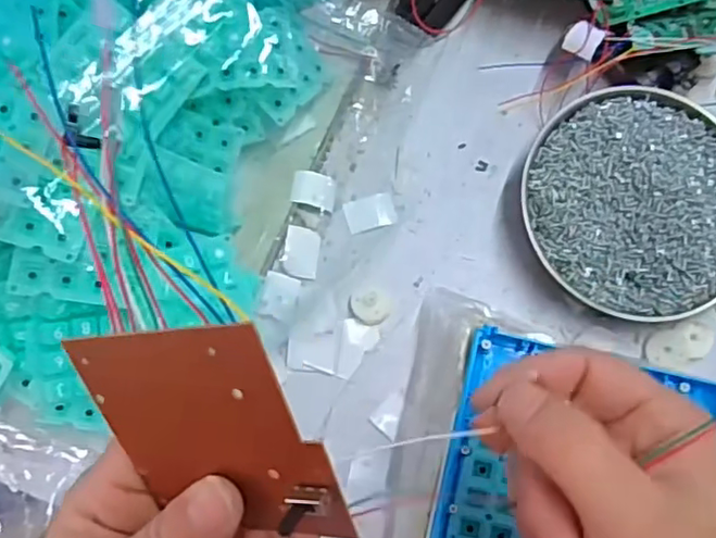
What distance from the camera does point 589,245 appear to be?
1.177 feet

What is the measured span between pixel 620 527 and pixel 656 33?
0.303 meters

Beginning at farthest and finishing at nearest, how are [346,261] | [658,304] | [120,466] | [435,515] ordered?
[346,261] > [658,304] > [435,515] > [120,466]

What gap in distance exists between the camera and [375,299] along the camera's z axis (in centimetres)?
37.4

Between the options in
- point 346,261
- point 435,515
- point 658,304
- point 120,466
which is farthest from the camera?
point 346,261

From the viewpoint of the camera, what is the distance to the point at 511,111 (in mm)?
408

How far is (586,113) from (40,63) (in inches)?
11.20

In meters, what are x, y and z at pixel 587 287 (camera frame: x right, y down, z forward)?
(0.127, 0.010, 0.353)

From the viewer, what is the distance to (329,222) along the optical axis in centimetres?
39.2

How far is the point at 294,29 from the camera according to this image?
38.6 centimetres

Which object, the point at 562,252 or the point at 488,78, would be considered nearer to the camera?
the point at 562,252

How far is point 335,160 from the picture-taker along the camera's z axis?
1.315 feet

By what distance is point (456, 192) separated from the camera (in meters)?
0.395

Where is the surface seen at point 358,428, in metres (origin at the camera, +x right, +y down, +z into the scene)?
(0.001, 0.088, 0.359)

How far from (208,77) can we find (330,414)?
0.190 meters

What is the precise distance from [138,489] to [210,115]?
0.214m

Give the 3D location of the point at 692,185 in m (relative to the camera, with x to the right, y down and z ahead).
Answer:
(0.189, -0.047, 0.357)

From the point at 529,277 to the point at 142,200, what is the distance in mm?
216

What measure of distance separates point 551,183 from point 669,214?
67 millimetres

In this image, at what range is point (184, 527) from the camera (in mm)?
193

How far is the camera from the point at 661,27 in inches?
14.88

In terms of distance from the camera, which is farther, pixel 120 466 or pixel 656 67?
pixel 656 67

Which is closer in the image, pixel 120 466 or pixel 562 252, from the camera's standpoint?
pixel 120 466
